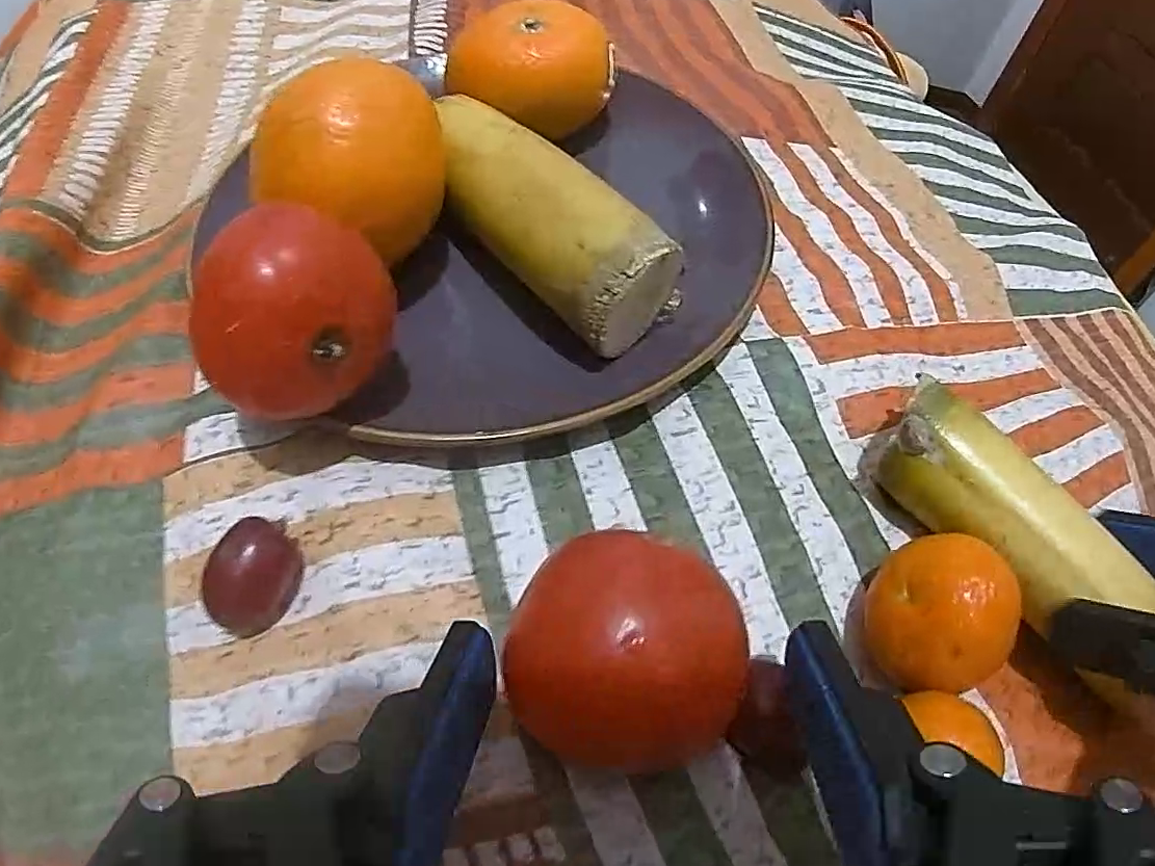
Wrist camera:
Input: Suppose we store range-from-camera for the yellow squash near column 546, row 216 and the round red tomato-like fruit near column 627, row 634. Which gets the maximum of the two ranges, the yellow squash or the round red tomato-like fruit near column 627, row 634?
Output: the yellow squash
Input: Someone ordered these by distance from the lens, farthest first: the yellow squash, then the round red tomato-like fruit near column 627, row 634. Is that correct or wrong?
Output: correct
